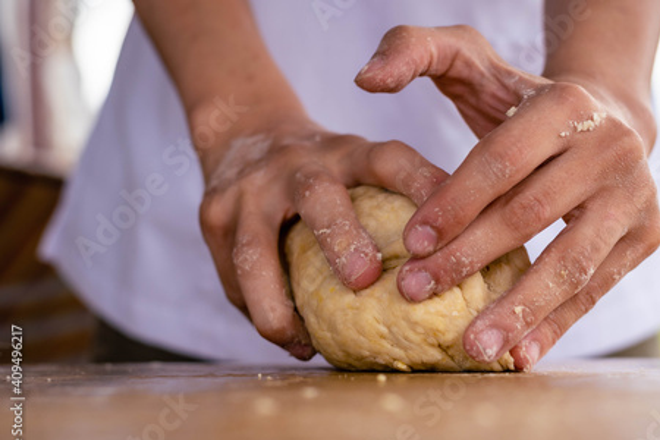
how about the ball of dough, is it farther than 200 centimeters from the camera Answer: no
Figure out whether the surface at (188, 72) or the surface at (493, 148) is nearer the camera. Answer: the surface at (493, 148)
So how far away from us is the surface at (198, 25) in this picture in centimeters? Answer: 76.6 centimeters
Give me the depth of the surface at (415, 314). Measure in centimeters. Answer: 64.0 centimeters
